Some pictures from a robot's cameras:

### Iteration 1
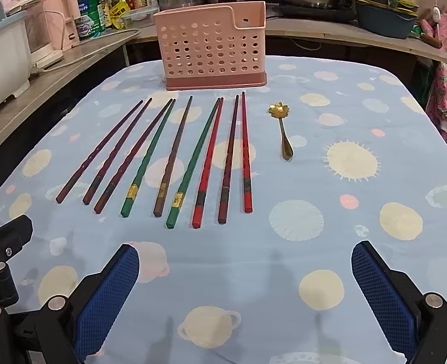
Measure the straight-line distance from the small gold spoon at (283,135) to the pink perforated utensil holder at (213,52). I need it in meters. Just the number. 0.199
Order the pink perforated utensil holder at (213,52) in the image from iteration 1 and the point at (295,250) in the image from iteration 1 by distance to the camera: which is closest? point at (295,250) in the image from iteration 1

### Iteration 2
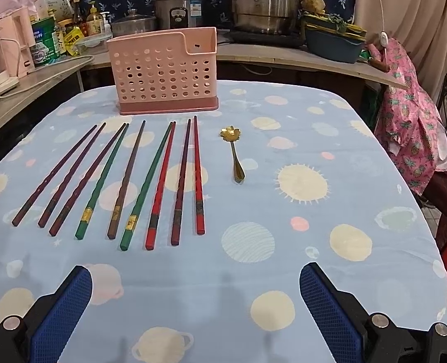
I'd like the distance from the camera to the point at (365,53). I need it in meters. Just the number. 0.956
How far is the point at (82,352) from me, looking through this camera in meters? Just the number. 0.142
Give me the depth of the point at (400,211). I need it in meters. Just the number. 0.261
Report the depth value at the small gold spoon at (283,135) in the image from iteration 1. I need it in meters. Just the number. 0.322
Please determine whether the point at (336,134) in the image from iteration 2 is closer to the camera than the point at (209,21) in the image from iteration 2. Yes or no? Yes
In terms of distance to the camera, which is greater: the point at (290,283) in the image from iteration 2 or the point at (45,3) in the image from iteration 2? point at (45,3) in the image from iteration 2
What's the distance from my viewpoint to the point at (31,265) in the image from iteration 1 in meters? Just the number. 0.217
